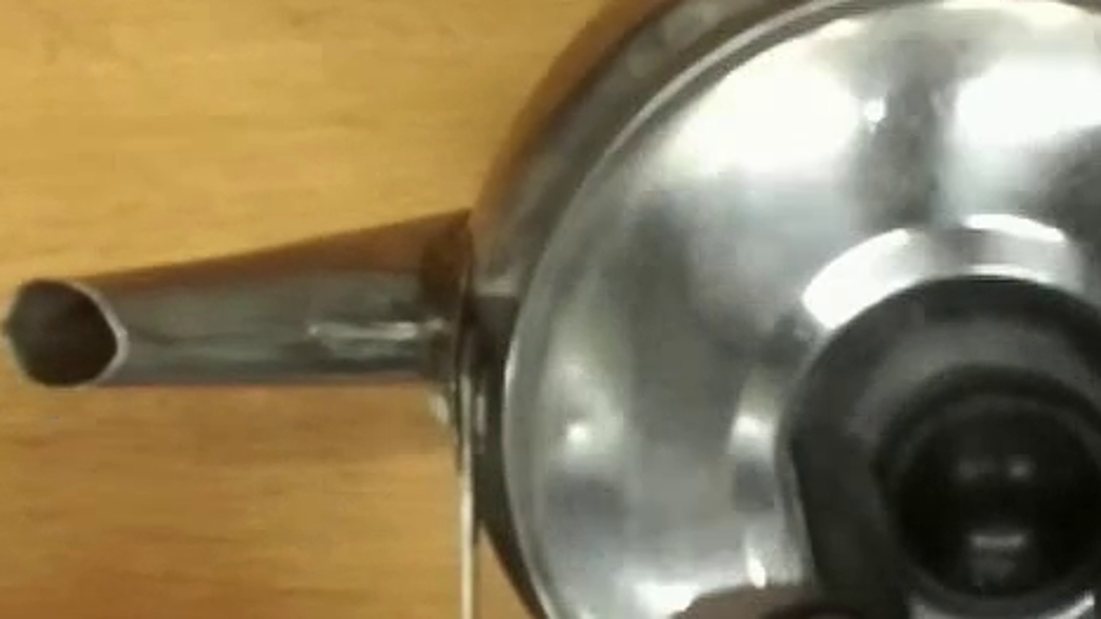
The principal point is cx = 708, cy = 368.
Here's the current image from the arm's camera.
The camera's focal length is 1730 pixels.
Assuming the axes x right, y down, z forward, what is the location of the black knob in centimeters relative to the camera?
(2.7, 1.0, 16.0)
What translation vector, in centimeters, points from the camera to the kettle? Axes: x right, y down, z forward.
(2.3, -2.2, 16.7)
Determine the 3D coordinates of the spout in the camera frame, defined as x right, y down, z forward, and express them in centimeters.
(-4.1, -0.7, 18.7)
